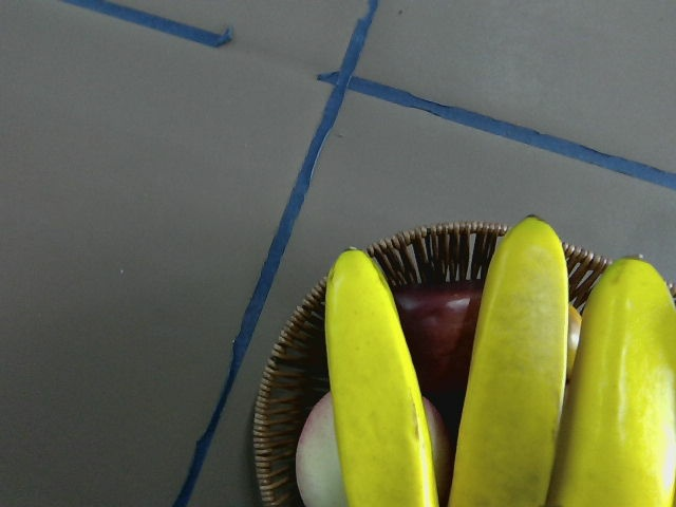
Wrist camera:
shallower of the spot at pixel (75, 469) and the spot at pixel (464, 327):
spot at pixel (464, 327)
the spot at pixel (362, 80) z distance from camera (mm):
329
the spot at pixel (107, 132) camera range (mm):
342
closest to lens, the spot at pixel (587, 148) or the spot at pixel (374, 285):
spot at pixel (374, 285)
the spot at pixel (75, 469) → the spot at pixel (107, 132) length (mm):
227
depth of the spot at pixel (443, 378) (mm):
244
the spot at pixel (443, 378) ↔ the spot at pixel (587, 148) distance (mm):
181
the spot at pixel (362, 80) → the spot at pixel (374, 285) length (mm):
169
